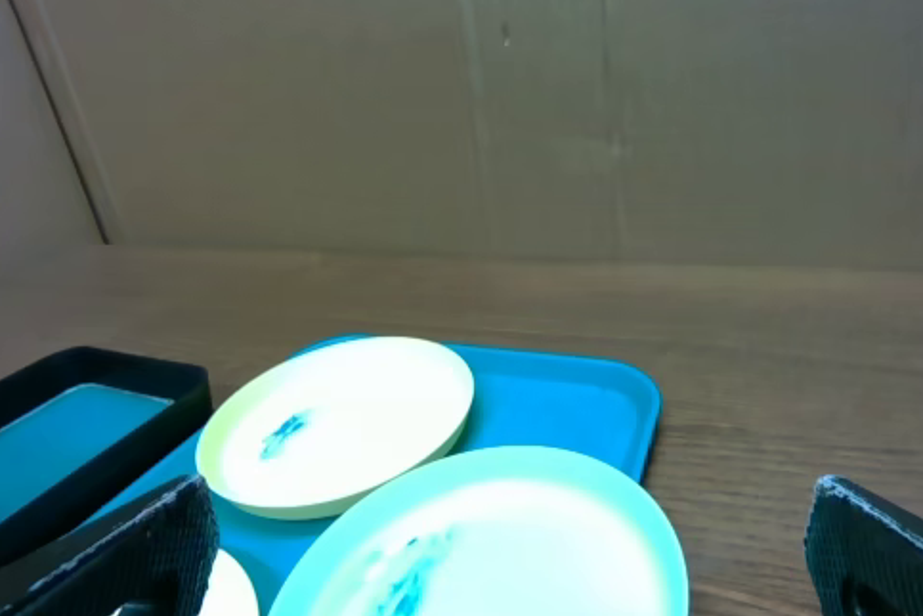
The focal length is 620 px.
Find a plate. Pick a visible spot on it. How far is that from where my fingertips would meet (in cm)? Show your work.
Where the fingertips would meet: pixel (507, 508), depth ≈ 9.5 cm
Plate: pixel (511, 538), depth ≈ 31.6 cm
Ahead = object depth − fingertip depth = 31.6 − 9.5 = 22.1 cm
Right of the fingertips ≈ 0.2 cm
Down from the fingertips ≈ 9.7 cm
Distance = √(ahead² + right² + down²) = √(22.1² + 0.2² + 9.7²) = 24.1 cm
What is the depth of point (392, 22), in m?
0.63
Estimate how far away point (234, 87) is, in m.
0.75
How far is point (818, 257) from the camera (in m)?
0.56
